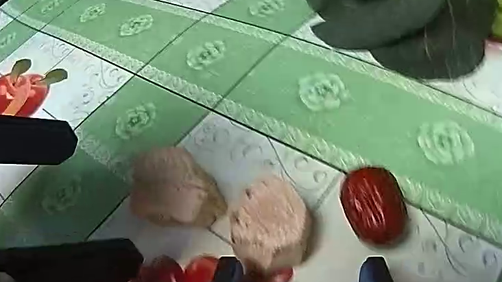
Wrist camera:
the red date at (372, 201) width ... 19 mm
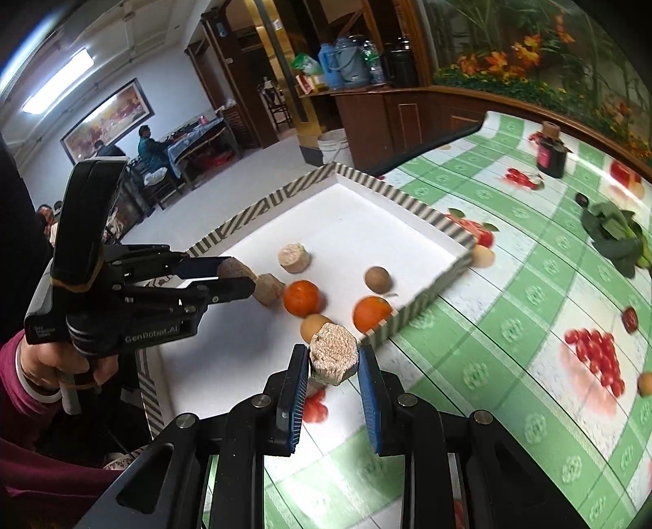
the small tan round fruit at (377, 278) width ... 25 mm
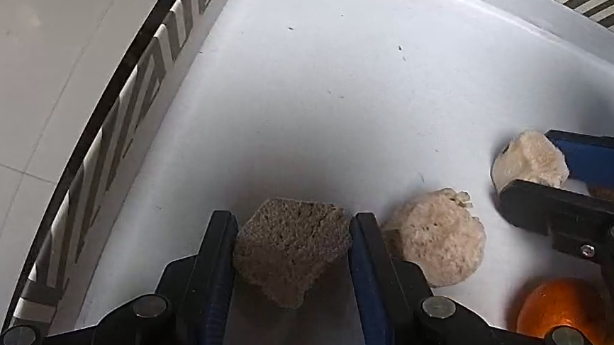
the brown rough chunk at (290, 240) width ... 29 mm
